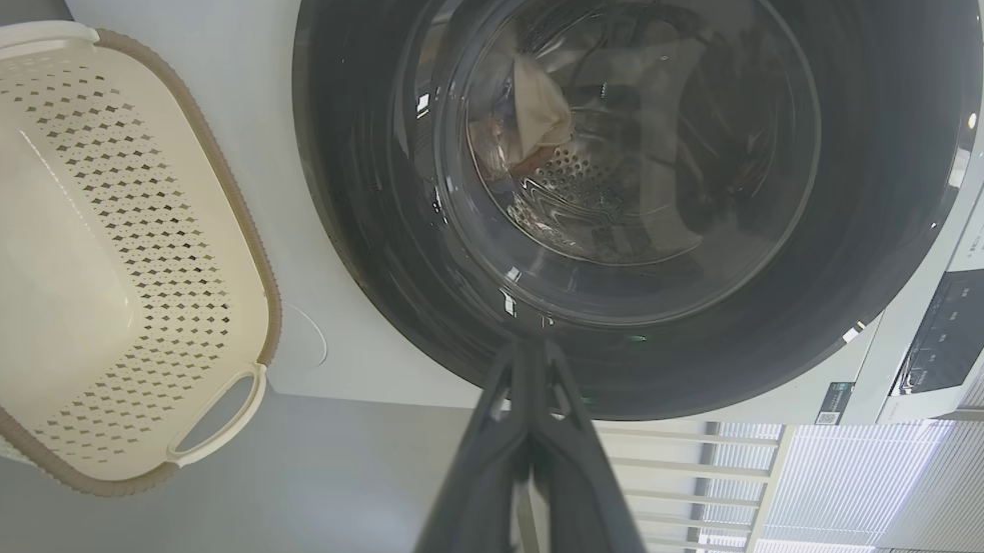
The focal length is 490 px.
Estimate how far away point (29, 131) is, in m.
0.353
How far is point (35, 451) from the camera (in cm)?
26.3
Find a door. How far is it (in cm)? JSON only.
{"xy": [383, 249], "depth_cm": 39.4}
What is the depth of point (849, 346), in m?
0.441
